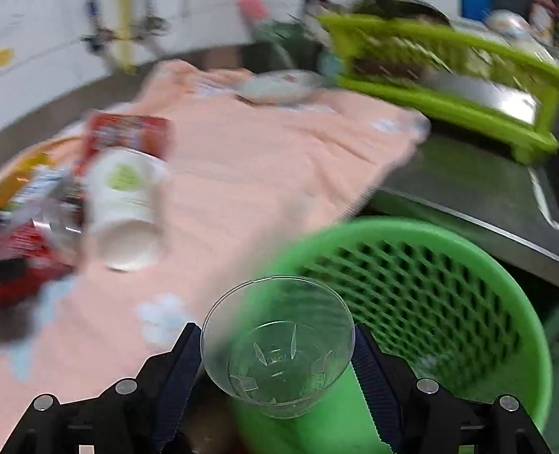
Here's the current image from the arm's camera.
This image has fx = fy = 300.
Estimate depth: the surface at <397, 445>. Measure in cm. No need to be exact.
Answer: 6 cm
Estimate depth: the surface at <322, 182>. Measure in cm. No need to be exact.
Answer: 32 cm
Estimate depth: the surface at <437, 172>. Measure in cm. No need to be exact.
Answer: 33 cm
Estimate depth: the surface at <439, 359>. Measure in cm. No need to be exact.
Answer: 31 cm
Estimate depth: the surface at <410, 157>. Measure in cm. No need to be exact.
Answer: 36 cm
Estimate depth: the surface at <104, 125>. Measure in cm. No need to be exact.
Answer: 32 cm
